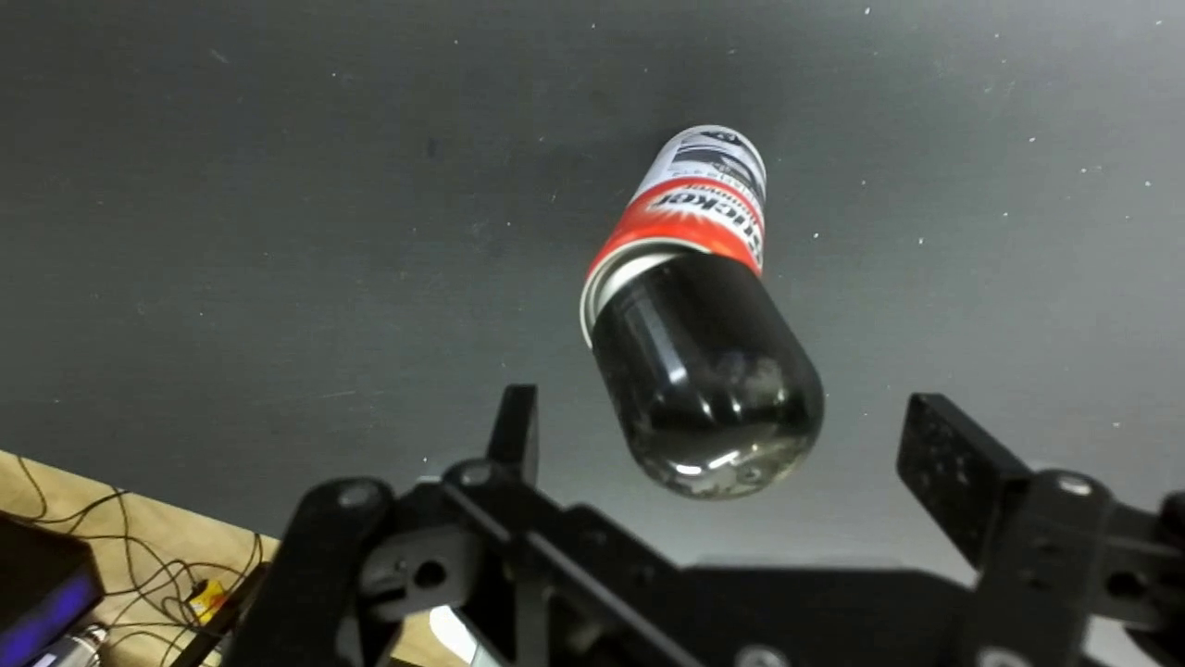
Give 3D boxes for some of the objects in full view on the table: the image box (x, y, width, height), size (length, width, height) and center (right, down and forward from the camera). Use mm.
spray can: [580, 125, 244, 374], [65, 41, 193], [42, -30, 235] mm

